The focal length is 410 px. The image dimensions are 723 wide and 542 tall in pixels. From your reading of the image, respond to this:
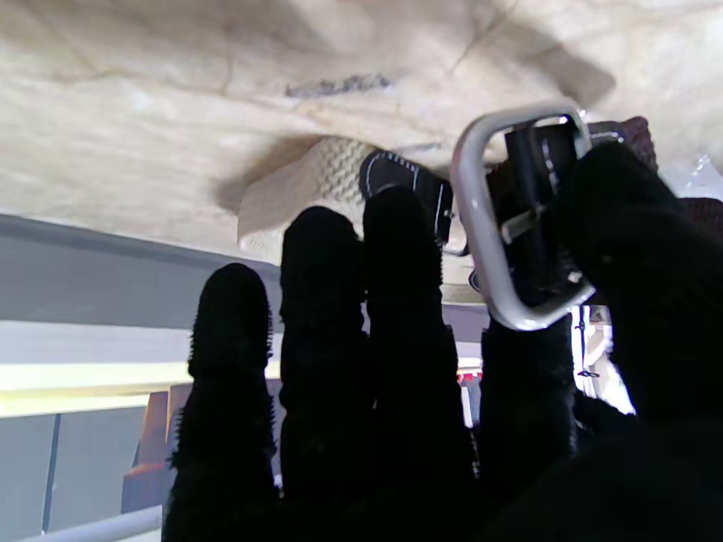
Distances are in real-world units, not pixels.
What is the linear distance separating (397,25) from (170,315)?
0.387 m

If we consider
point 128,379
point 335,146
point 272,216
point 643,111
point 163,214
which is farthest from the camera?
point 128,379

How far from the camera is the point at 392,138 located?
184 mm

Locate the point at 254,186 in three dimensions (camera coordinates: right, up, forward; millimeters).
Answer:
(-61, 49, 248)

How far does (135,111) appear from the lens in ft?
0.582

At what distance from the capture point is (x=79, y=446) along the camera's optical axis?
355mm

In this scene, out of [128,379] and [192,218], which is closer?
[192,218]

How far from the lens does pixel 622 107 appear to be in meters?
0.143

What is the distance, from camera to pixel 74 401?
0.359m

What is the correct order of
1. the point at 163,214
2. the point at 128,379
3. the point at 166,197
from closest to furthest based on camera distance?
the point at 166,197 < the point at 163,214 < the point at 128,379

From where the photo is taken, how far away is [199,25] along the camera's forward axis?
12.5 centimetres

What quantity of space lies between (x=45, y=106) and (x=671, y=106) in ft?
0.806

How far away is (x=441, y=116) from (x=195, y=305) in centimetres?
36.5

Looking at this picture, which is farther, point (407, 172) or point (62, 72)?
point (407, 172)

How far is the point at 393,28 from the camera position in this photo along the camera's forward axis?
0.389 feet

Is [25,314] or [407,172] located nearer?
[407,172]

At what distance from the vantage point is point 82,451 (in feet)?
1.166

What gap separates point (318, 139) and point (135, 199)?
0.171 meters

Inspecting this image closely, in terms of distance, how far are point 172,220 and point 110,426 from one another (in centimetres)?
18.4

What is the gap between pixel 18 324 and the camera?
346 mm

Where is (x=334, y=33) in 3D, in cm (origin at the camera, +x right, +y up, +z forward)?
(-0.8, 7.0, 12.3)

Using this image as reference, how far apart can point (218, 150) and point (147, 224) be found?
19.1cm

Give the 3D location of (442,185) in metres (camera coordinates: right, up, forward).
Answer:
(0.044, 0.046, 0.219)
